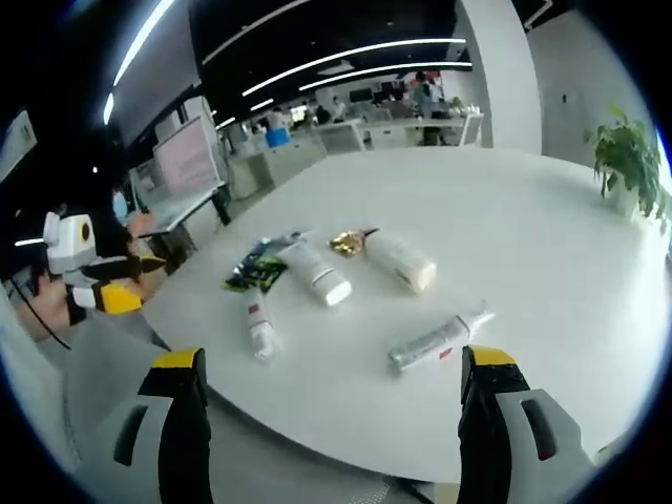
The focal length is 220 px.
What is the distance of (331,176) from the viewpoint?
0.808 metres

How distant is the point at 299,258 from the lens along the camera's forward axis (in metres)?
0.369

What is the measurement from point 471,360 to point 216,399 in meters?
0.275

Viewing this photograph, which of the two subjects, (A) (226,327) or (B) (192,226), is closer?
(A) (226,327)

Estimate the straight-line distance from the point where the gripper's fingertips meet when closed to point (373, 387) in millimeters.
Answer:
104

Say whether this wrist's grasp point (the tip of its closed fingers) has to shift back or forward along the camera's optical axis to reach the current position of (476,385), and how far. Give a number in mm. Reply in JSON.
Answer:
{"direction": "back", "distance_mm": 66}

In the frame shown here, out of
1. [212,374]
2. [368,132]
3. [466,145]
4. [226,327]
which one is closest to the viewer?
[212,374]

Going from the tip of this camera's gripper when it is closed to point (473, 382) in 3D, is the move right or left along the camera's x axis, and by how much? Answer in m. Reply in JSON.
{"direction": "right", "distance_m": 0.045}

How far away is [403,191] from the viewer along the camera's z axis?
0.550 meters

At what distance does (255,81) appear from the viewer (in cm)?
359.1

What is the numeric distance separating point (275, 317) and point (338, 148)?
200.8cm

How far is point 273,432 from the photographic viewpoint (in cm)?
16.6

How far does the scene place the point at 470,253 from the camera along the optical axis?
30.3 cm

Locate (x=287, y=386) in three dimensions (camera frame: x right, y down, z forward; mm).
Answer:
(-50, 147, 210)

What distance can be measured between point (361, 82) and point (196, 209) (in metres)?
5.321

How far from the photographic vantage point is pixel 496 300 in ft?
0.729

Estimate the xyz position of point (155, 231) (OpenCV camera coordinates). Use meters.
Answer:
(-0.492, -0.060, 0.475)

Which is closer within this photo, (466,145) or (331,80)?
(466,145)

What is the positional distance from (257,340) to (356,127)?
192.9 cm

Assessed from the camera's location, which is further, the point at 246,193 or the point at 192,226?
the point at 246,193

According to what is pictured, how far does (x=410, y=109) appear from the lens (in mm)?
3406

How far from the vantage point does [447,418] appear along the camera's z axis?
0.458ft

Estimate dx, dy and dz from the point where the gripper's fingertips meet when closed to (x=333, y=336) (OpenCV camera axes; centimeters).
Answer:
(-1.0, 4.5, 12.7)

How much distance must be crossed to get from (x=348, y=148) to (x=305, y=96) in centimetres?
368.3

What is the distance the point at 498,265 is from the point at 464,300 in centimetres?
9.6

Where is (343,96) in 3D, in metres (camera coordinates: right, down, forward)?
(0.270, -3.753, 4.354)

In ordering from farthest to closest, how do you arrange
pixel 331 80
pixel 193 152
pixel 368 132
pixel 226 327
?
pixel 331 80, pixel 368 132, pixel 193 152, pixel 226 327
